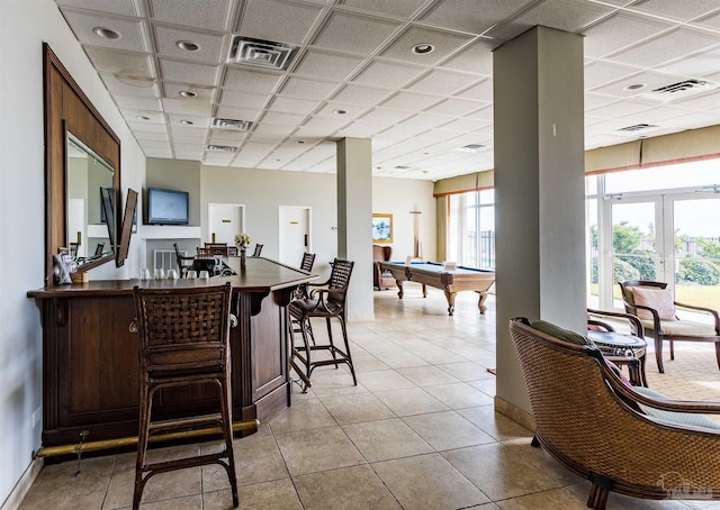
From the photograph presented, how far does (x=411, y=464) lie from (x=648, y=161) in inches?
251

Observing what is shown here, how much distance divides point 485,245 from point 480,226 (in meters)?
0.50

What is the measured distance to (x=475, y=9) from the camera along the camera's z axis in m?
2.87

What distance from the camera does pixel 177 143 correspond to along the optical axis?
733 centimetres

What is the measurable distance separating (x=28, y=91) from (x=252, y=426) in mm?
2404

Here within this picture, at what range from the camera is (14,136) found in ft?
7.32

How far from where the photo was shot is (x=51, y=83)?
2727 millimetres

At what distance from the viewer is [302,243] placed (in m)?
10.8

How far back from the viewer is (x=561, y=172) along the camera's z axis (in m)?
3.10

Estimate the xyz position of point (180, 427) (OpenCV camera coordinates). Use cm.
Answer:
(-101, 97, 247)

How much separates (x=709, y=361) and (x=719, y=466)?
3969 mm

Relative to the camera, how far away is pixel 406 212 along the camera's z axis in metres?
11.9

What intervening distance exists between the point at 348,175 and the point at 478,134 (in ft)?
6.73

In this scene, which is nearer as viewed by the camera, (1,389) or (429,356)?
(1,389)

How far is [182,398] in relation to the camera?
114 inches

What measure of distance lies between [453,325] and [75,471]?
538cm

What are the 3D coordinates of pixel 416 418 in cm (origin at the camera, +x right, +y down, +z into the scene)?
(42, 122, 327)

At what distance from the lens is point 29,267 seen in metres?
2.43

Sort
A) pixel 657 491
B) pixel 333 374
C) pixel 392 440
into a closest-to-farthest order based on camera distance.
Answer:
1. pixel 657 491
2. pixel 392 440
3. pixel 333 374

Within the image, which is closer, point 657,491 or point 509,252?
point 657,491

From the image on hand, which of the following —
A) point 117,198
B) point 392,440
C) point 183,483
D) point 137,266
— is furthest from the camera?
point 137,266

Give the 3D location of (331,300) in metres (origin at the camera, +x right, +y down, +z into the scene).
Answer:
(-0.29, 0.46, 4.40)

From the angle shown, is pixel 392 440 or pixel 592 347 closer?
pixel 592 347
